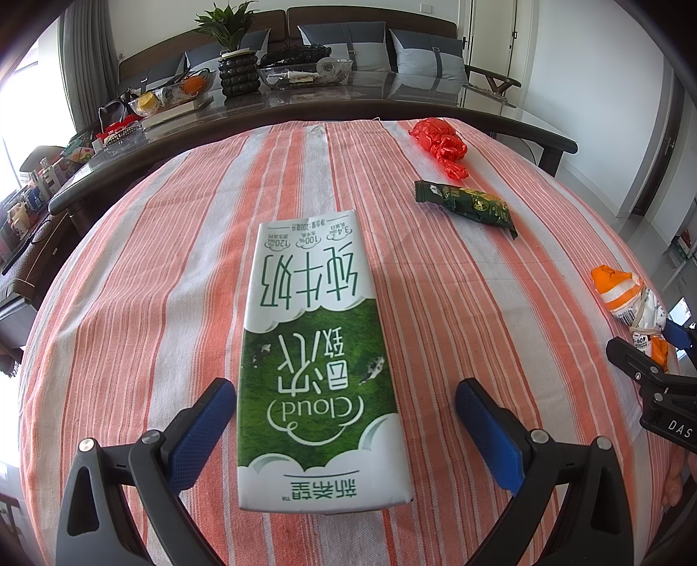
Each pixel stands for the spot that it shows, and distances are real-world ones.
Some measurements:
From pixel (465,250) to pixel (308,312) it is 12.3 cm.
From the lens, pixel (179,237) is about 17.3 cm away.
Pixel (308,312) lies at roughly 8.8 cm from the camera.
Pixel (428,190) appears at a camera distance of 18.7 cm.
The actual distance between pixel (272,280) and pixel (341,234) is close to 3.4 cm.
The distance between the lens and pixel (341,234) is 10.8 cm.
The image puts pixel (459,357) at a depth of 11.7 cm.
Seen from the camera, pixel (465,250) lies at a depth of 16.1 cm.
